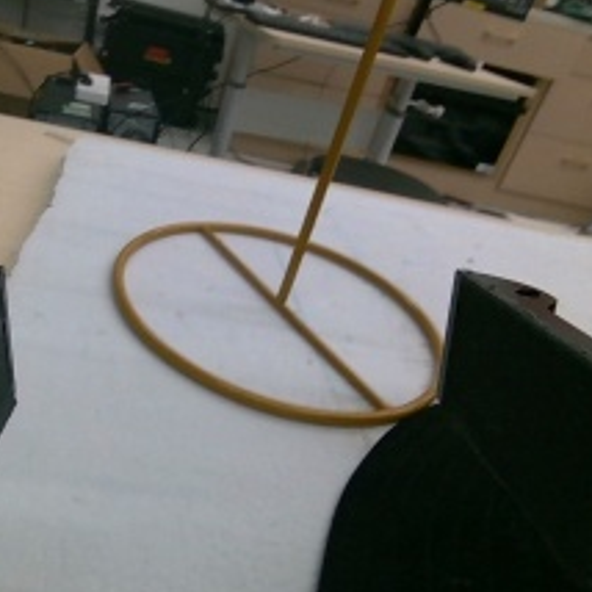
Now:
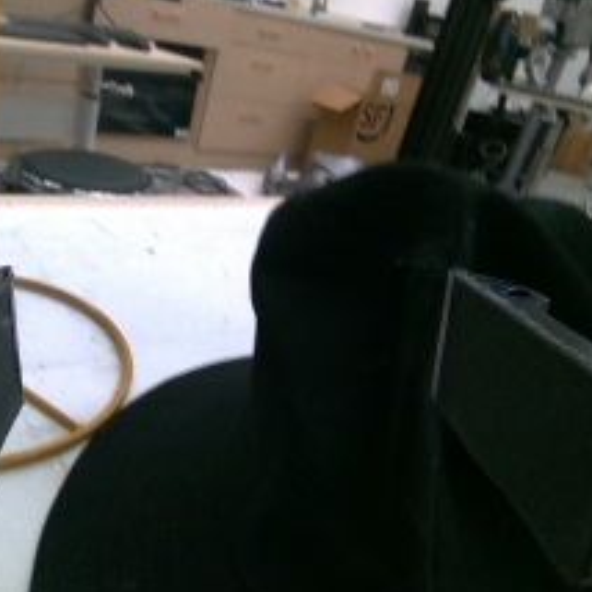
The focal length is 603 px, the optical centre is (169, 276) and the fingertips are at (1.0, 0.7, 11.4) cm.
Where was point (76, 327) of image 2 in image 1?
[387, 312]
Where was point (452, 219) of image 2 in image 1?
out of view
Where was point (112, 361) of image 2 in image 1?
[423, 355]
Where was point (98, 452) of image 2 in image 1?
[406, 438]
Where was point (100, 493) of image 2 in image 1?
[410, 480]
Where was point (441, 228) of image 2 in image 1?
out of view
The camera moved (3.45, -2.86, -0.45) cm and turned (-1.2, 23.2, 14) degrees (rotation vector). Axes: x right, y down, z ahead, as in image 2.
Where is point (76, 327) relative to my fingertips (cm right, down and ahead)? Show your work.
In image 1: (387, 312)
Lens distortion: small
Without the rotation = (387, 312) rotated by (1.2, -23.2, -14) degrees = (137, 276)
Parallax in x = 137 - 76 = 61 px
Pixels from centre = 137 - 169 = -32 px
Depth = (focal length × move right - pixels from centre × move ahead) / parallax = (603 × 3.45 - (-32) × (-0.45)) / 61 = (2080.35 - 14.4) / 61 = 2065.95 / 61 = 33.9 cm
Right of the camera = (x - centre x) × depth / focal length = (76 - 169) × 33.9 / 603 = -5.2 cm
Down from the camera = (y - centre y) × depth / focal length = (327 - 276) × 33.9 / 603 = 2.9 cm
From the fingertips = (right, down, depth) - fingertips = (-5.2, 2.9, 33.9) - (1.0, 0.7, 11.4) = (-6.2, 2.2, 22.5) cm
If I closed now, would that point be between the fingertips? no
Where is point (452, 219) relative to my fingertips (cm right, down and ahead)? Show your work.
In image 1: out of view, so can't triangulate
Estimated depth ≈ 16.1 cm
Right of the camera = (x - centre x) × depth / focal length = (452 - 169) × 16.1 / 603 = 7.6 cm
Down from the camera = (y - centre y) × depth / focal length = (219 - 276) × 16.1 / 603 = -1.5 cm
From the fingertips = (right, down, depth) - fingertips = (7.6, -1.5, 16.1) - (1.0, 0.7, 11.4) = (6.6, -2.2, 4.7) cm
If I closed now, would that point be between the fingertips? no
